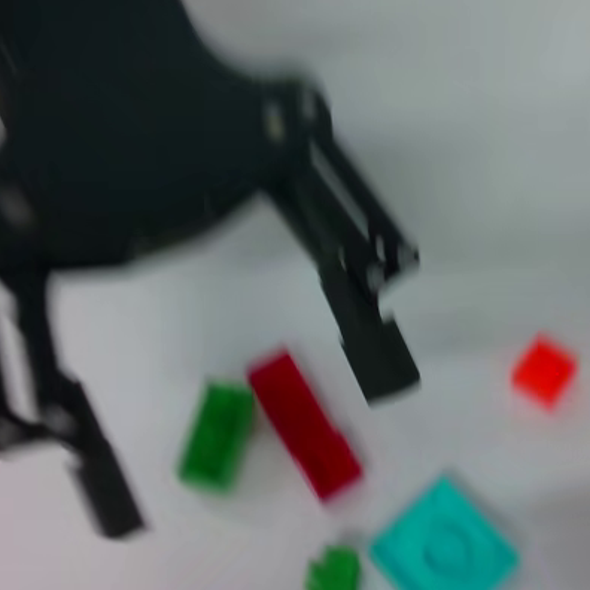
the green block at x=216, y=432 - width: 18 mm
the green block at x=216, y=432 real-world length: 34 mm
depth reading for the dark red block at x=303, y=423: 288 mm
